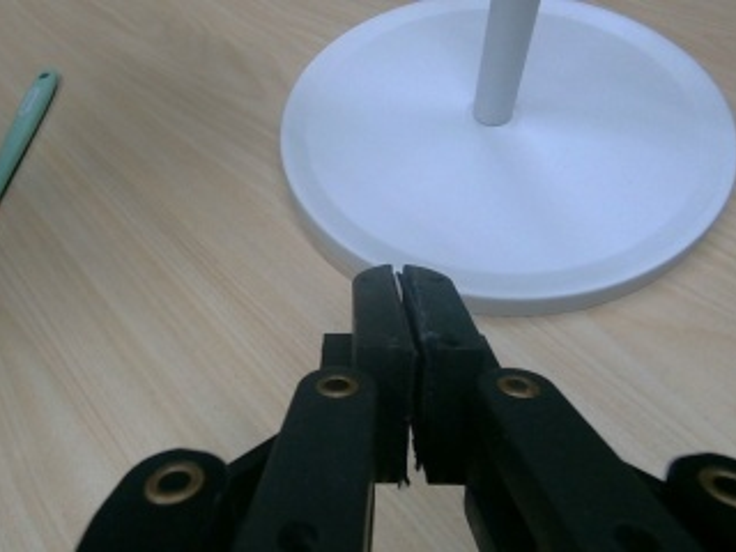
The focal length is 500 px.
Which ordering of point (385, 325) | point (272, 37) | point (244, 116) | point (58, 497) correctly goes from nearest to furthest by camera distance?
point (385, 325) < point (58, 497) < point (244, 116) < point (272, 37)

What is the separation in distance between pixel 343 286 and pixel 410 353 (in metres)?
0.133

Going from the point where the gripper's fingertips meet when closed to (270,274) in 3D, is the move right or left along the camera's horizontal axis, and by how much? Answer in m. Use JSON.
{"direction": "left", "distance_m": 0.048}

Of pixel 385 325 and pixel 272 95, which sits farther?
pixel 272 95

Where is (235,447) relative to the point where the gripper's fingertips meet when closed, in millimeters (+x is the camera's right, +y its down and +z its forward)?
(-53, 53, 64)

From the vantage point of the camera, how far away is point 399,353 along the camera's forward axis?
78 mm

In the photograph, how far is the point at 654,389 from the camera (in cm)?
17.8

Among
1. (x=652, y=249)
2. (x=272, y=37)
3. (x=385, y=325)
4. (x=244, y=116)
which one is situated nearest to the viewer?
(x=385, y=325)

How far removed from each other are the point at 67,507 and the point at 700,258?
0.256 m

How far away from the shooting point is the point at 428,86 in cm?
25.7

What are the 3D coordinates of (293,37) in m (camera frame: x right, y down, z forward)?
(-0.046, -0.147, 0.307)

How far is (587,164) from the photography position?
0.722 feet

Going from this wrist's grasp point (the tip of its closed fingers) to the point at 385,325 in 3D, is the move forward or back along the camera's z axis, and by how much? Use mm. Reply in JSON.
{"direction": "back", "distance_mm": 29}

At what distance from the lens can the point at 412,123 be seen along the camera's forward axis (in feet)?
0.798

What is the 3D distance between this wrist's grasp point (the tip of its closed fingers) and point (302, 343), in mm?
92

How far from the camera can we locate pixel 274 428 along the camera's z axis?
0.180 meters

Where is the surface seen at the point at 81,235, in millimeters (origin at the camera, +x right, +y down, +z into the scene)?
(-138, -19, 234)

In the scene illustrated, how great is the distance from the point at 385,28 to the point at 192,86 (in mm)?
117

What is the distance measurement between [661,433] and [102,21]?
1.309 ft

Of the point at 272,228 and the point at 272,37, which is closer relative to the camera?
the point at 272,228

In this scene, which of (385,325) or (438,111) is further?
(438,111)

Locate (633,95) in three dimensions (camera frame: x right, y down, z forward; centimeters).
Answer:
(12.6, -8.6, 24.1)

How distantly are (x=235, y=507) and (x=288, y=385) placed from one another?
12.9cm

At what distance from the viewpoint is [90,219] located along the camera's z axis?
0.787 ft

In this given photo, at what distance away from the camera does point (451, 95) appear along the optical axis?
25.1 centimetres

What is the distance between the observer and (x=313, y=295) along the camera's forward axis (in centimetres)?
20.8

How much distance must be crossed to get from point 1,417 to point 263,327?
0.107 m
